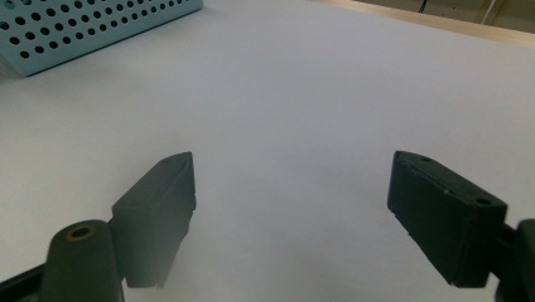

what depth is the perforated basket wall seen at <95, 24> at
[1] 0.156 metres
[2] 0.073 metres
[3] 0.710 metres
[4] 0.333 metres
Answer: [4] 0.333 metres
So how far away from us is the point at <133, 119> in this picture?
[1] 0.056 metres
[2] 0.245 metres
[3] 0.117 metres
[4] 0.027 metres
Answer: [2] 0.245 metres
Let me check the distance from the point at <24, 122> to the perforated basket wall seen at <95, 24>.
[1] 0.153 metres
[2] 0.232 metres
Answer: [1] 0.153 metres
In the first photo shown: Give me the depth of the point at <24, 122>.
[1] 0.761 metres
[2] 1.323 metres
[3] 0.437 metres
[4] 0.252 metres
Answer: [4] 0.252 metres
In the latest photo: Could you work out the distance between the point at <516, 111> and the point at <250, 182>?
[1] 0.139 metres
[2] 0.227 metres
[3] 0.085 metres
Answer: [2] 0.227 metres
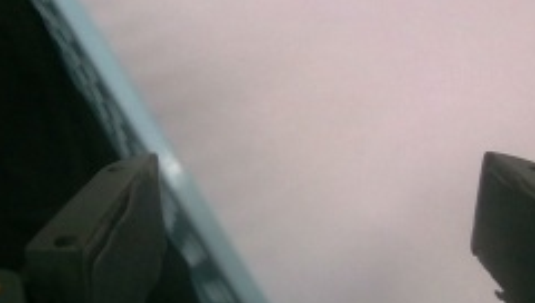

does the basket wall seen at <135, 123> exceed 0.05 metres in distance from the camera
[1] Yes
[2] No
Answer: [1] Yes
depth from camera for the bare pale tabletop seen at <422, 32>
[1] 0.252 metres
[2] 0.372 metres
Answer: [1] 0.252 metres
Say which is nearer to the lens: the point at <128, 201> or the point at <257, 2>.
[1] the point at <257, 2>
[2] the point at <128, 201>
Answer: [2] the point at <128, 201>
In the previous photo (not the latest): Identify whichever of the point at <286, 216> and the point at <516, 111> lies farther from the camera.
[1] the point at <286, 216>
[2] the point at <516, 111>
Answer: [2] the point at <516, 111>
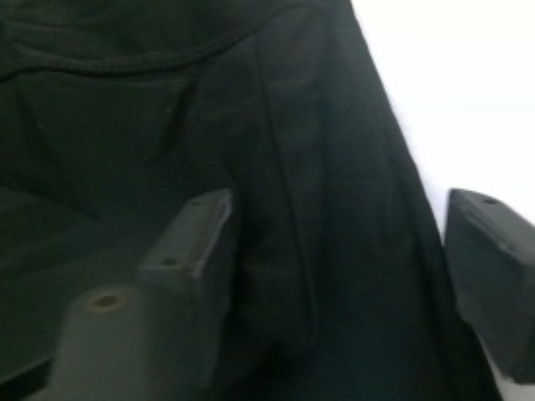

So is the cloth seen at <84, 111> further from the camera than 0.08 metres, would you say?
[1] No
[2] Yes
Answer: [2] Yes
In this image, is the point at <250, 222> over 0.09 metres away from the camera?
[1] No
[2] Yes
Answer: [2] Yes
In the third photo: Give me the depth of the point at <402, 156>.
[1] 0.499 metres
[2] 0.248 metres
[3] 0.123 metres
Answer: [3] 0.123 metres
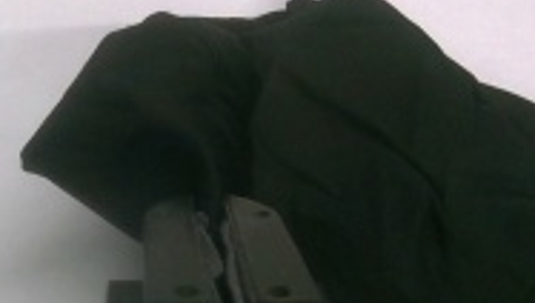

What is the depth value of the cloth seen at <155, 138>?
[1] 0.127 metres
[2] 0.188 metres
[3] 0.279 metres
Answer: [1] 0.127 metres
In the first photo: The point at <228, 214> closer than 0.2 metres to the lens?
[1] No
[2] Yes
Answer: [2] Yes
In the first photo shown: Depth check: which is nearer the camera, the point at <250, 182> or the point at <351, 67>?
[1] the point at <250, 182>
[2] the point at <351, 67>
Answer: [1] the point at <250, 182>
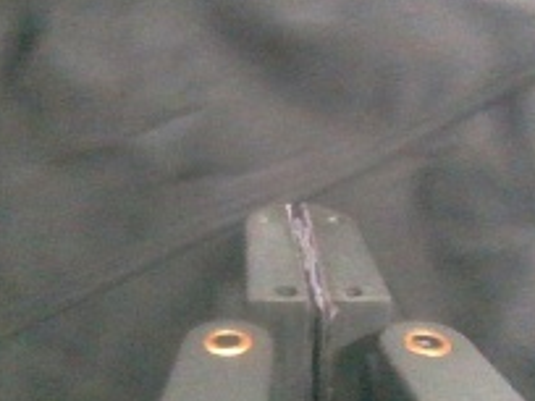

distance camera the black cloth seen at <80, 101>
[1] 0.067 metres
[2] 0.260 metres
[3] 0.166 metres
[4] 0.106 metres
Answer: [3] 0.166 metres
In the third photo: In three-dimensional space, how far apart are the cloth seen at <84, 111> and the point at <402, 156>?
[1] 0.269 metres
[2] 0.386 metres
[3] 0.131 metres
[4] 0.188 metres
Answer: [3] 0.131 metres
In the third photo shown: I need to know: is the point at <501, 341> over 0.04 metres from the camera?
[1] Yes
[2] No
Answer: [1] Yes
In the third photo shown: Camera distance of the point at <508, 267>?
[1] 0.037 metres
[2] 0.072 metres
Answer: [2] 0.072 metres
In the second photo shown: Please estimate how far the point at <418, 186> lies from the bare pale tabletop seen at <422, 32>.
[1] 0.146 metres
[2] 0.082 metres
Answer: [2] 0.082 metres
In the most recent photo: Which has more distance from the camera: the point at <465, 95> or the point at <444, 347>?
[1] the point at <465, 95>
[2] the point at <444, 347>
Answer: [1] the point at <465, 95>
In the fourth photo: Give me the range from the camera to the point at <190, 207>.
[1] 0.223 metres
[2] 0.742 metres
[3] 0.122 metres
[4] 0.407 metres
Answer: [3] 0.122 metres
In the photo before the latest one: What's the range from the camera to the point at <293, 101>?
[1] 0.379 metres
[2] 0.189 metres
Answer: [2] 0.189 metres
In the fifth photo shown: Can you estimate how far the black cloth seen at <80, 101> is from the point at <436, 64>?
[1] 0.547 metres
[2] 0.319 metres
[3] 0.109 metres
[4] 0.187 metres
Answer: [3] 0.109 metres
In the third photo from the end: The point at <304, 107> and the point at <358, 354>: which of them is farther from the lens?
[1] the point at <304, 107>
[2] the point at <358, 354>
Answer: [1] the point at <304, 107>
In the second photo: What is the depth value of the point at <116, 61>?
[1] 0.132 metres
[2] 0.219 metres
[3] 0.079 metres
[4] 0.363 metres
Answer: [2] 0.219 metres
